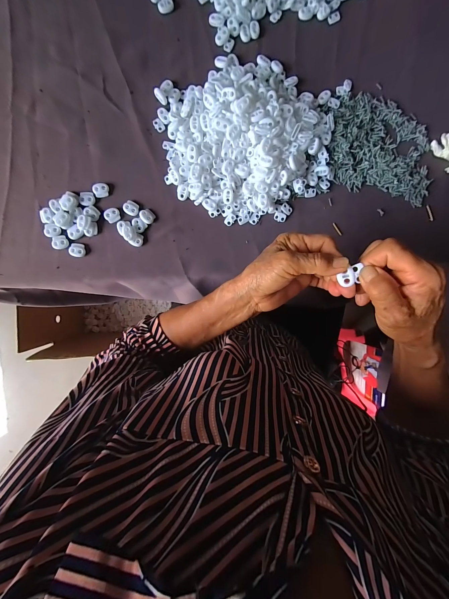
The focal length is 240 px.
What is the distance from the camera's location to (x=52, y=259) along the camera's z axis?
348 mm

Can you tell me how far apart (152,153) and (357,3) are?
0.39 m

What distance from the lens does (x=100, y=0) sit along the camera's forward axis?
330 millimetres

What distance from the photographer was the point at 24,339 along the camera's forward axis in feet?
1.96

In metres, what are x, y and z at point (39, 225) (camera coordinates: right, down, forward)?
(-0.266, -0.106, 0.345)

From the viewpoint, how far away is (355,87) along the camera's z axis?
1.237 ft

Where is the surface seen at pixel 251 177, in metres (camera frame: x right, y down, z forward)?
(0.040, -0.180, 0.353)

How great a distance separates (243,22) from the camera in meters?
0.35

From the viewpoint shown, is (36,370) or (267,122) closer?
(267,122)

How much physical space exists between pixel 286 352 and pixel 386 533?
0.19 metres

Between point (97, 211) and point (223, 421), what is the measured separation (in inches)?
13.10

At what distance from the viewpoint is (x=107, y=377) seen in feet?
0.82

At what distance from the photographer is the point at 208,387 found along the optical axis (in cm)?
21.1

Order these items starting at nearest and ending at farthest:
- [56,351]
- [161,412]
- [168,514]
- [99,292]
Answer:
1. [168,514]
2. [161,412]
3. [99,292]
4. [56,351]

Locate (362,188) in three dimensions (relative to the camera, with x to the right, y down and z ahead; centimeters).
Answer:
(22.3, -17.9, 38.7)

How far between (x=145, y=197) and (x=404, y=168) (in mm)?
408

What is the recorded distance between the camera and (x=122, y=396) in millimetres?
215

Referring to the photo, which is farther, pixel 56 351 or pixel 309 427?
pixel 56 351

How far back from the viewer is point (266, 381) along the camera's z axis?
23.4 cm

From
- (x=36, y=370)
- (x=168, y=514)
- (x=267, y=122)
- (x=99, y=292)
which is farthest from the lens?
(x=36, y=370)

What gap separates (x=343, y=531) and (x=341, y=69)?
554 mm

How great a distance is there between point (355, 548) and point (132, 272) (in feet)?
1.18

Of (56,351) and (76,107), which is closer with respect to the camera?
(76,107)
